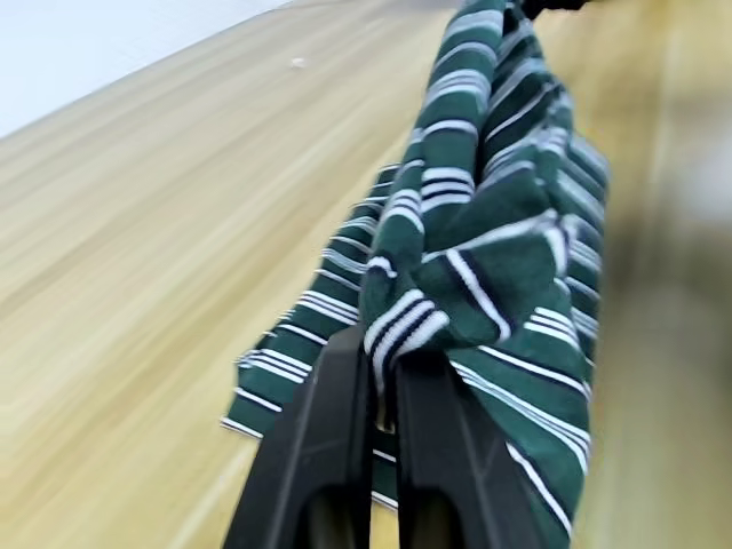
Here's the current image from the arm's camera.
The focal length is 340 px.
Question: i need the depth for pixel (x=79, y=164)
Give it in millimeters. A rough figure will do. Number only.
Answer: 430

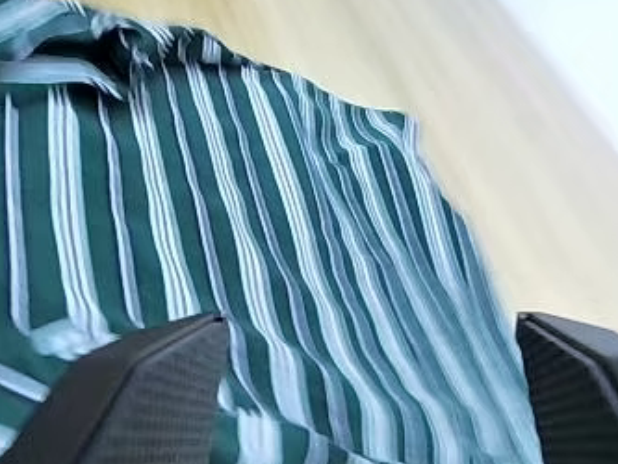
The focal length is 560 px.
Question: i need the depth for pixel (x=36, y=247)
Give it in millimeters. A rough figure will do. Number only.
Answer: 192

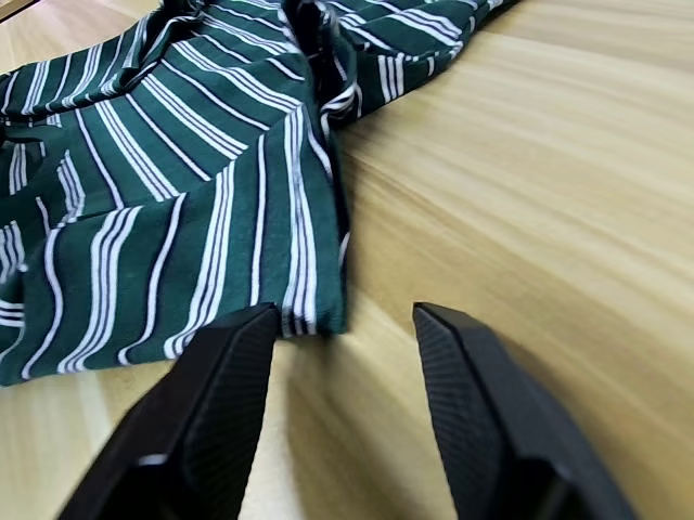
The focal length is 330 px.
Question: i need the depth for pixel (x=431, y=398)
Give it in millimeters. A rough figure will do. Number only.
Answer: 89

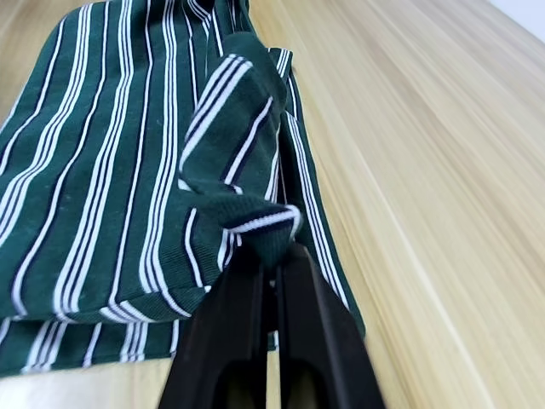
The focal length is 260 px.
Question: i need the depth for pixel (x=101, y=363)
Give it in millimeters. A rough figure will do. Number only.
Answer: 128

